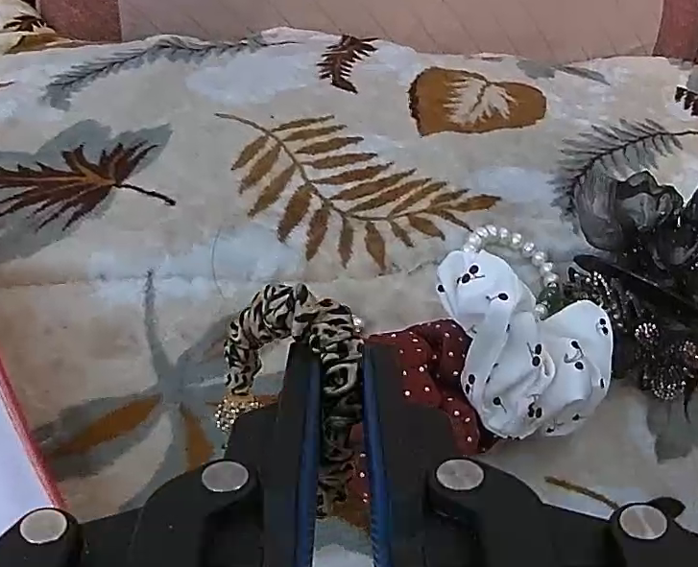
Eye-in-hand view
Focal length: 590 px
In this image, the depth of the surface at (x=98, y=338) is roughly 24.4cm.
In camera coordinates, the surface at (x=657, y=512) has a depth of 7.0cm.
Between the surface at (x=453, y=504) and the surface at (x=98, y=338), the distance is 20.9cm.
Looking at the surface at (x=478, y=327) and the surface at (x=453, y=504), the one further back is the surface at (x=478, y=327).
Measured from the camera, the surface at (x=530, y=117) is 46.0cm away.
The real-world distance between the surface at (x=657, y=512) and the surface at (x=530, y=117) is approximately 43.9cm.
